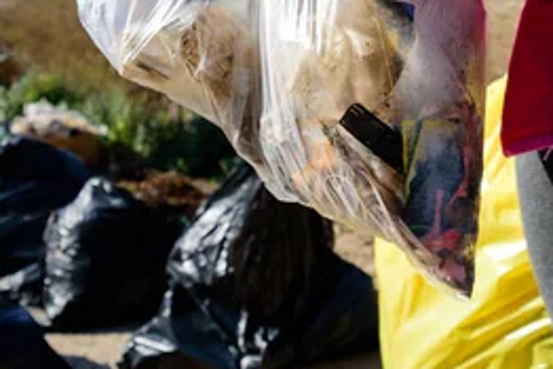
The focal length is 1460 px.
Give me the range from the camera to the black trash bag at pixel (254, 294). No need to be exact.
Approximately 2.9 m
